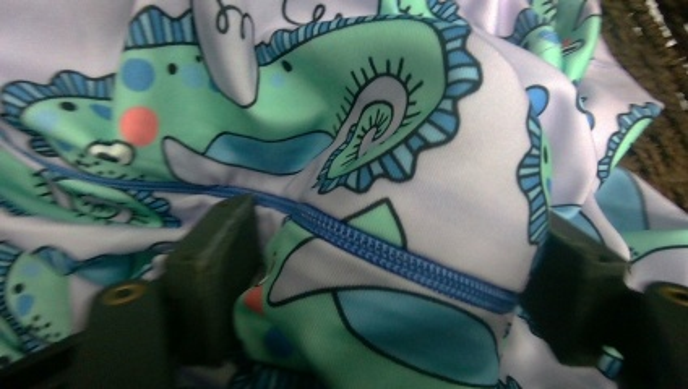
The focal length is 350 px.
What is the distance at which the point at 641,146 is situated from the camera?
0.454ft

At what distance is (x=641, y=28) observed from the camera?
0.475 ft

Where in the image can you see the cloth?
[406, 146]

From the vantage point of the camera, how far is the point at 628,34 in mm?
143

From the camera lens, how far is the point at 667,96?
5.58 inches

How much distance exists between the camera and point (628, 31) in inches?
5.63
